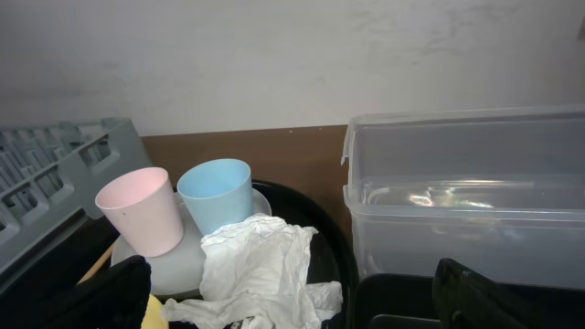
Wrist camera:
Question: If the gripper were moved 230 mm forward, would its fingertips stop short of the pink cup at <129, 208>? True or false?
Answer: false

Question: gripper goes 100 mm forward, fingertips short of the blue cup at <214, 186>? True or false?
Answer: true

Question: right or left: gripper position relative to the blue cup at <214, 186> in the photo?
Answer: right

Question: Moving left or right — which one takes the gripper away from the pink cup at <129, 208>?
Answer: right

